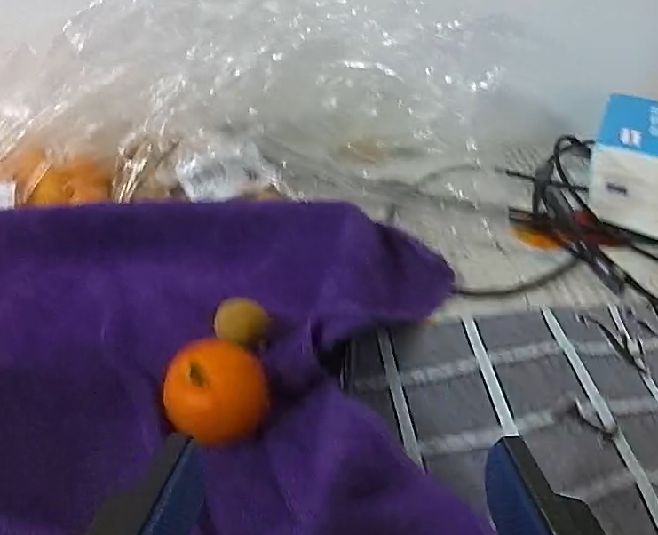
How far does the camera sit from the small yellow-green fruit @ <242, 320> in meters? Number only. 0.245
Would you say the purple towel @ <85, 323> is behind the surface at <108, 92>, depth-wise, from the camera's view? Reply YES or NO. NO
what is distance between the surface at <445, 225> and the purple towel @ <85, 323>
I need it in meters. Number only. 0.218
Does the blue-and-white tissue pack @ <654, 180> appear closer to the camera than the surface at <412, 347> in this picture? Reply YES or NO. NO
